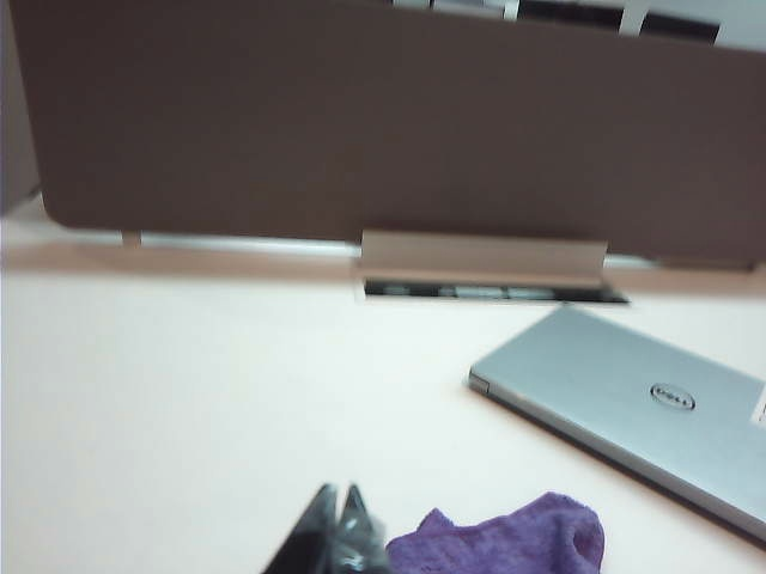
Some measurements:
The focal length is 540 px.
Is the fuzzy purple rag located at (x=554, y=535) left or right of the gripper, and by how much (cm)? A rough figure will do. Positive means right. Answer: 11
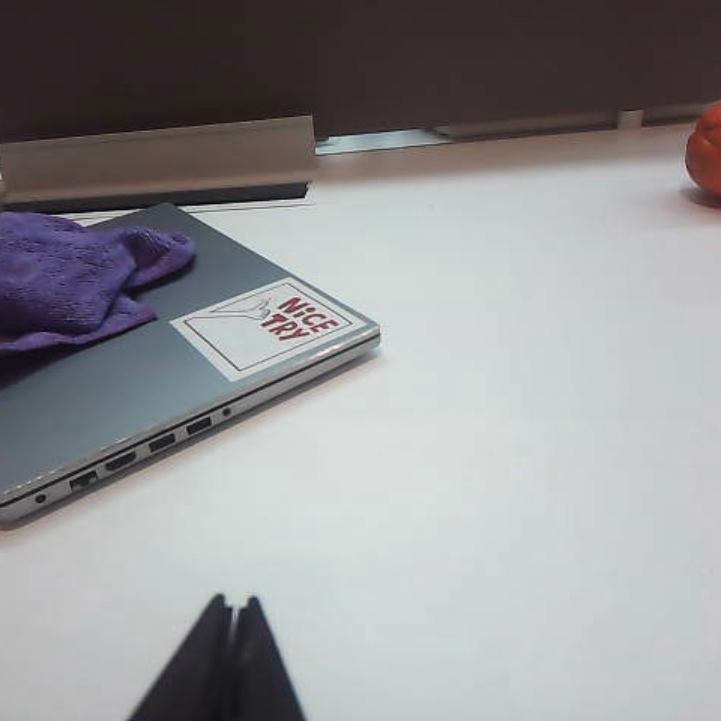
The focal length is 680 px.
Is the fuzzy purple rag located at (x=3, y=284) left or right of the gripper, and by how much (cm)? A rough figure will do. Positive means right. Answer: -18
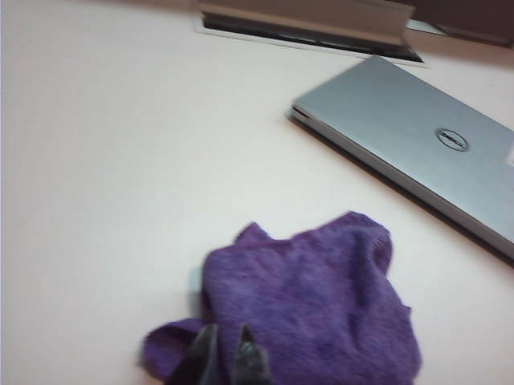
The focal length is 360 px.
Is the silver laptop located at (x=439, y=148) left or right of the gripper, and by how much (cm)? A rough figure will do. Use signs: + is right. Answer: 21
